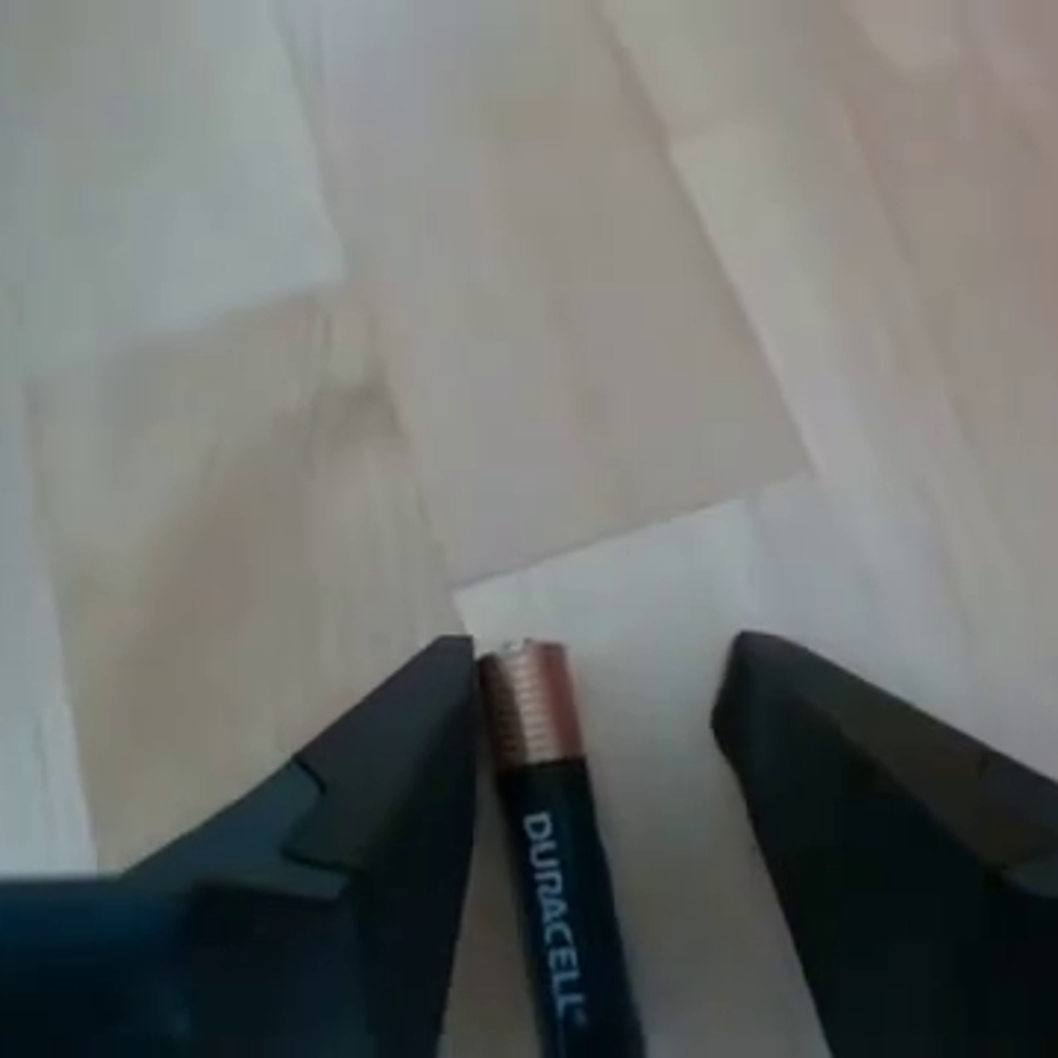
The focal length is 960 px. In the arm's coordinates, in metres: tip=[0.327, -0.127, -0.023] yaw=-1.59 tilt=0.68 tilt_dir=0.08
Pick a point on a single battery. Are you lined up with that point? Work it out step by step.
Single battery: pixel (542, 839)
Going straight down, the gripper lands at: (610, 691)
Error right in the image ≈ -0.007 m
Error up in the image ≈ -0.016 m
Image right, in the arm's axes = (cos(yaw), sin(yaw)) = (cos(-1.59), sin(-1.59)) = (-0.019, -1.000)
Image up, in the arm's axes = (-sin(yaw), cos(yaw)) = (1.000, -0.019)
Move = error right × image right + error up × image up = -0.007 × (-0.019, -1.000) + (-0.016) × (1.000, -0.019) = (-0.016, 0.007) m
Target = tip + move = (0.327, -0.127) + (-0.016, 0.007) = (0.311, -0.120) m
Distance to move = √((-0.016)² + 0.007²) = 0.017 m
Lined up (within 0.02 m)? 0.017 < 0.02, so yes
